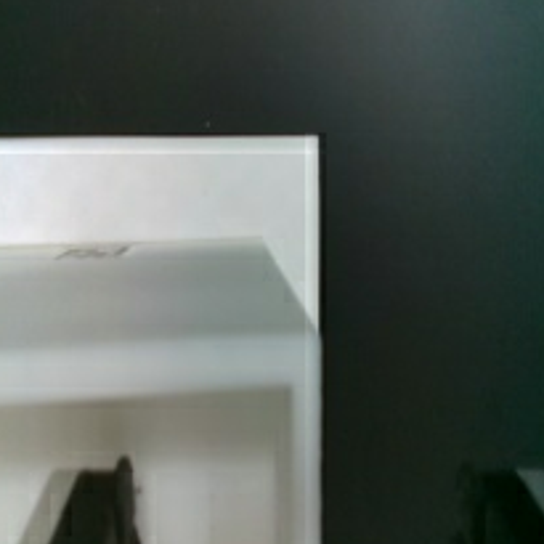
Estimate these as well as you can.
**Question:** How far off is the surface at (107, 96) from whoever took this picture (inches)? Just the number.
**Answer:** 6.6

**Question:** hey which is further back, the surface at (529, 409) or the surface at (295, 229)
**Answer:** surface at (529, 409)

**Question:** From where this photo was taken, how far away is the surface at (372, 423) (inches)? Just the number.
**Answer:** 7.4

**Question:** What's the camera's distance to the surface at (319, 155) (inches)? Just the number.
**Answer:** 7.0

